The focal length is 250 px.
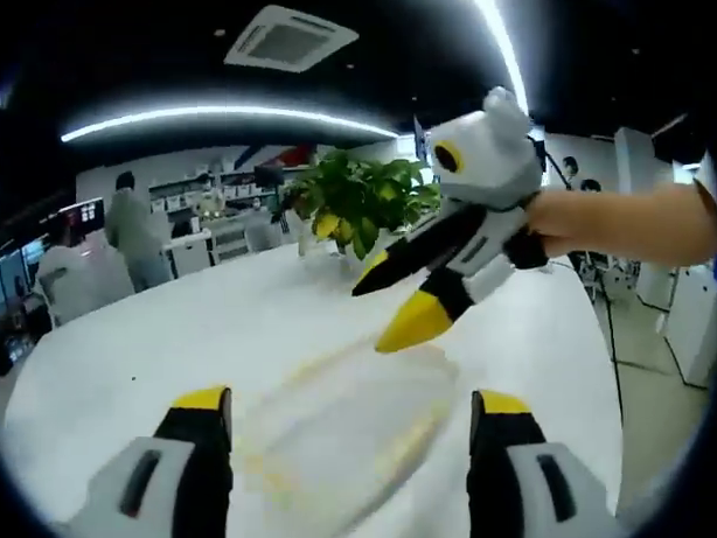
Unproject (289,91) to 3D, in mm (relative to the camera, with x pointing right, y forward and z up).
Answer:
(-1089, 3099, 2874)

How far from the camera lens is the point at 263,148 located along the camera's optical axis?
5331mm

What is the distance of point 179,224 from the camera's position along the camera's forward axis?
3.91m

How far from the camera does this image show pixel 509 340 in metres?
0.31

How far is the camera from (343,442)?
18.7 centimetres

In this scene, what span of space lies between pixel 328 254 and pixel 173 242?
2.48m

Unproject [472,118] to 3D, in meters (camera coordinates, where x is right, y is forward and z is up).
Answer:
(0.075, 0.127, 0.099)

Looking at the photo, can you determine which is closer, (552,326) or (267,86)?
(552,326)

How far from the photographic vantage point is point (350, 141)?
243.17 inches

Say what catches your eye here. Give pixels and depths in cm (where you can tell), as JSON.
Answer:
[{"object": "clear plastic container", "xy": [339, 426]}, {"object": "potted green plant", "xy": [362, 198], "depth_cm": 51.2}, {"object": "white table", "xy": [158, 350], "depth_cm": 31.9}]

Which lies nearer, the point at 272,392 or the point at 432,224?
the point at 432,224

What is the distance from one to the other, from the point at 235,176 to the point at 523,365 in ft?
19.93

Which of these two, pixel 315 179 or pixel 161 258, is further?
pixel 161 258

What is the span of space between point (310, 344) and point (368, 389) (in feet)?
0.42

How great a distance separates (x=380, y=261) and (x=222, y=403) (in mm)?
164

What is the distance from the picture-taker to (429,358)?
0.984 ft

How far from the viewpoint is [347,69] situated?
2717 millimetres

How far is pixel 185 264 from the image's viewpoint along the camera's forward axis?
2.20m
